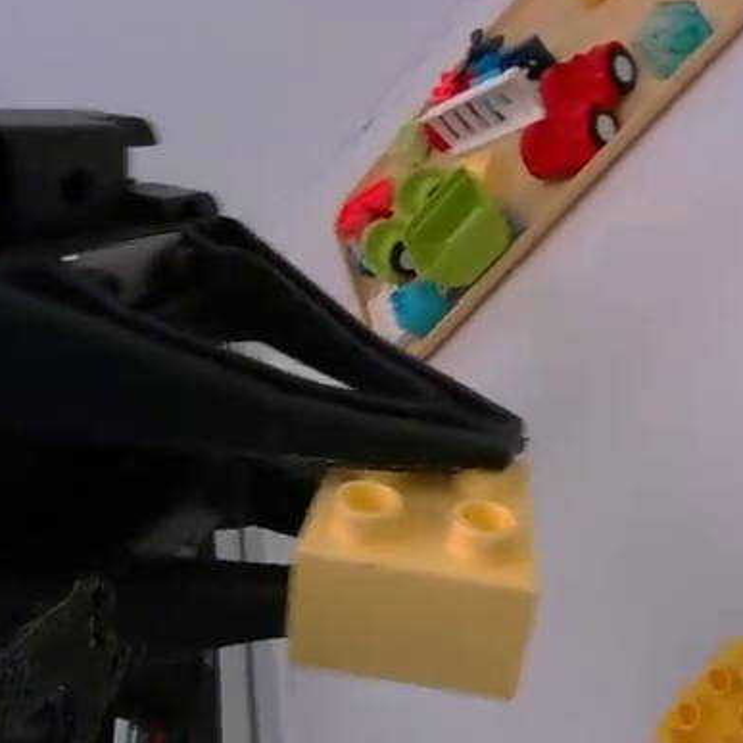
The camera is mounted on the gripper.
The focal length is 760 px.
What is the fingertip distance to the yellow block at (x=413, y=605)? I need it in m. 0.006
